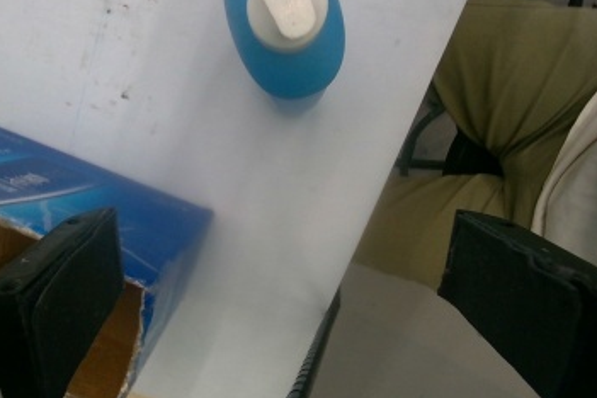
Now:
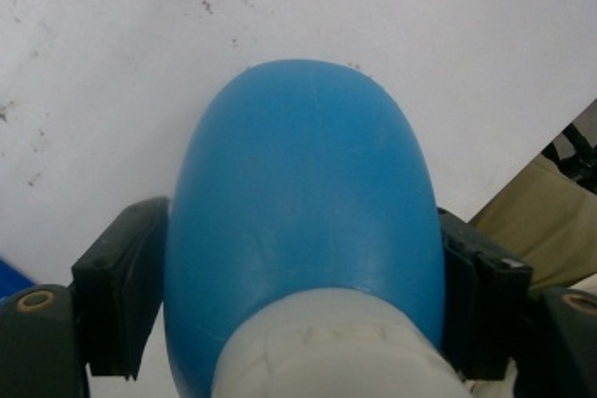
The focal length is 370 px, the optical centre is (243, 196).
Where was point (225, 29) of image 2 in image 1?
out of view
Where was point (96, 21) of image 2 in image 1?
[160, 19]
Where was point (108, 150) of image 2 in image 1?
[190, 93]
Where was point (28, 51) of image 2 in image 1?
[129, 53]
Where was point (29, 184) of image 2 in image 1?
[152, 132]
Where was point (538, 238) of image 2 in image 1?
[549, 62]
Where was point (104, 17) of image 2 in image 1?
[164, 15]
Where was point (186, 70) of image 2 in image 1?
[219, 25]
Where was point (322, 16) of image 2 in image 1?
out of view
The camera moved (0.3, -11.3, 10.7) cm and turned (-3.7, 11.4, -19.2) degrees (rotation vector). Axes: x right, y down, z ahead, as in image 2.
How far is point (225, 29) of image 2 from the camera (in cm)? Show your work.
Match in image 1: out of view, so can't triangulate
Depth by eye: about 20.2 cm
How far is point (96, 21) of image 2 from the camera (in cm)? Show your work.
Match in image 1: (160, 19)
Lens distortion: small
Without the rotation = (160, 19) rotated by (3.7, -11.4, 19.2) degrees = (150, -53)
Shift in y = -53 - 21 = -74 px
Pixels from centre = -53 - 196 = -249 px
Depth = (focal length * move down - pixels from centre * move ahead) / shift = (370 * (-11.3) - (-249) * 10.7) / (-74) = (-4181 - (-2664.3)) / (-74) = -1516.7 / (-74) = 20.5 cm
